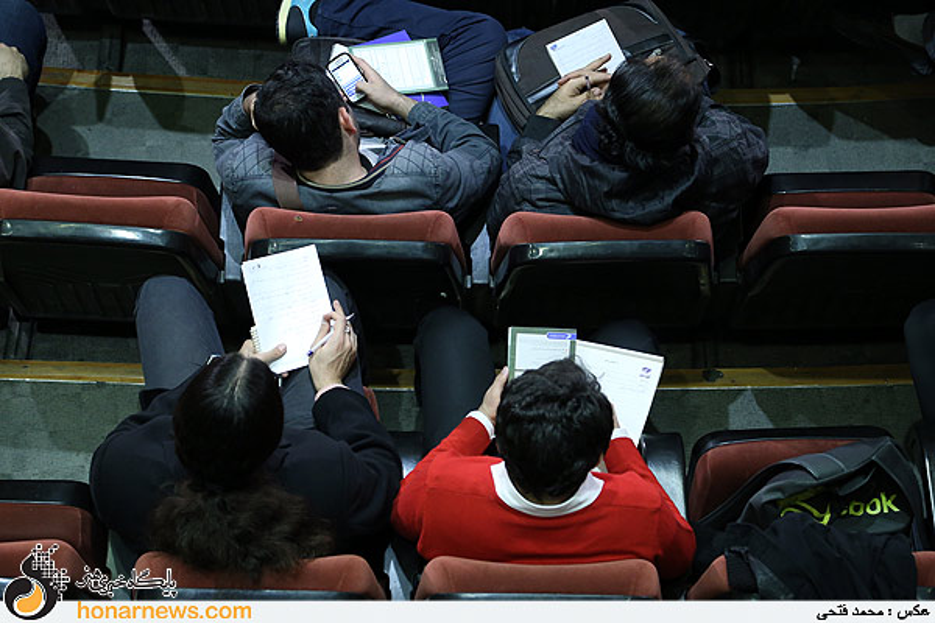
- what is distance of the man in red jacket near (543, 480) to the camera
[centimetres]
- 254.7 centimetres
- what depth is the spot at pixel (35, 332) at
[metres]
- 3.592 metres
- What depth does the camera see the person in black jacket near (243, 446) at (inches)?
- 100.7 inches
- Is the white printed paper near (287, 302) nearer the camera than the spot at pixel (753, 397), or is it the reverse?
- The white printed paper near (287, 302)
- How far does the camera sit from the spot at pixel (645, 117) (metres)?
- 2.956 metres
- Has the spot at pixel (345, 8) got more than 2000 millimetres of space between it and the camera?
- Yep
